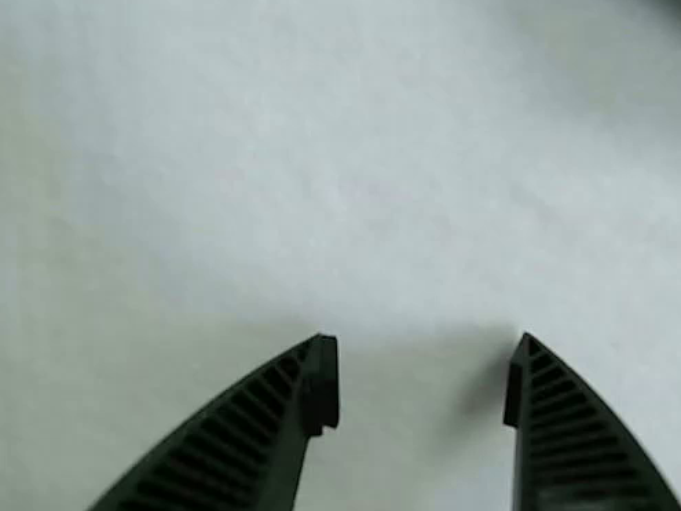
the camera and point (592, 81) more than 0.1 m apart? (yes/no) yes
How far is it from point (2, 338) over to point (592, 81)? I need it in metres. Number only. 0.177
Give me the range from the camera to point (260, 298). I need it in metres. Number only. 0.171
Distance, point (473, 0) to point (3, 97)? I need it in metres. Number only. 0.135
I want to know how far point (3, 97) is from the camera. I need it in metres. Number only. 0.182
